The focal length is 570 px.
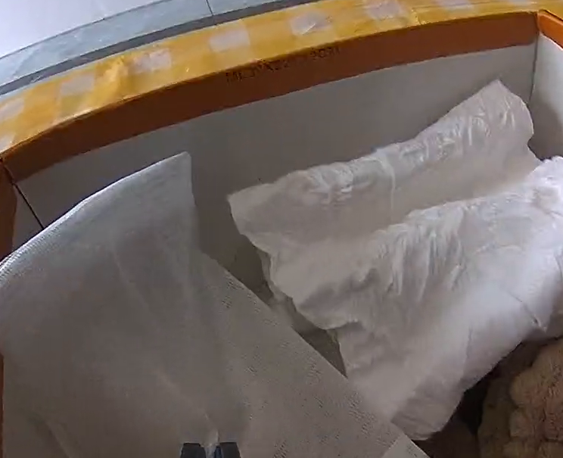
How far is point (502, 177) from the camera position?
7.40 inches

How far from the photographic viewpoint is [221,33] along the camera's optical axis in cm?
43.0

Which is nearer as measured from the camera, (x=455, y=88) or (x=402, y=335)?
(x=402, y=335)

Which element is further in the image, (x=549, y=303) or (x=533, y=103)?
(x=533, y=103)

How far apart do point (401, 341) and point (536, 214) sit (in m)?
0.056

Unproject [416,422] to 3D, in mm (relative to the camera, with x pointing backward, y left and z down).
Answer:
(-152, -40, 53)

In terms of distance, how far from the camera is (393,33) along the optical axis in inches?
7.09

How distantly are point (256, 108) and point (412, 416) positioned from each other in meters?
0.109

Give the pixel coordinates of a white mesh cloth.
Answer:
(130,302)

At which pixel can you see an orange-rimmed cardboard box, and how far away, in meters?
(266, 70), 0.179 meters

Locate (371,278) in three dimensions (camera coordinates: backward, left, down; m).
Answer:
(-0.165, -0.026, 0.014)

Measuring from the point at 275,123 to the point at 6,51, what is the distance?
5.010ft

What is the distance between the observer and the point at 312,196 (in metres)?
0.182

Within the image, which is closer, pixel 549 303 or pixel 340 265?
pixel 549 303

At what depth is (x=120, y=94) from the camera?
0.394 metres

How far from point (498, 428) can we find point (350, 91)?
0.119 m

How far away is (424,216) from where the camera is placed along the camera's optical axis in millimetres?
168

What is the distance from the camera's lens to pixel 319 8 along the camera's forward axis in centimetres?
43.4

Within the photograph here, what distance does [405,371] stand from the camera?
0.158 metres
